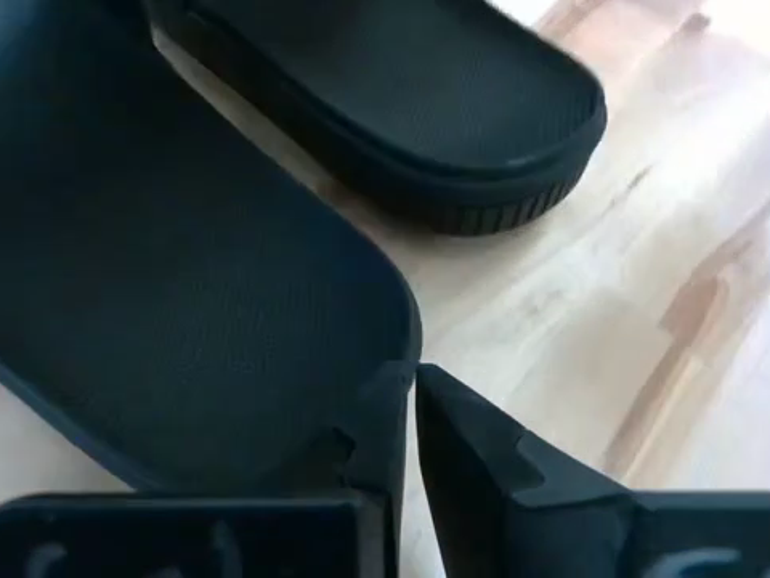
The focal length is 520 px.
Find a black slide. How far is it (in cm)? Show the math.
Location: (77, 223)
Opposite edges: (22, 397), (234, 130)
Size in pixels = sqrt((234 - 22)**2 + (397 - 130)**2) = 341 px
Actual size ~ 8.9 cm
Depth = focal length * actual size / size in pixels = 520 * 8.9 / 341 = 13.6 cm
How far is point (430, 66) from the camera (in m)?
0.17
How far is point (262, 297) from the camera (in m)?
0.13
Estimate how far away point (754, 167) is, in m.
0.20
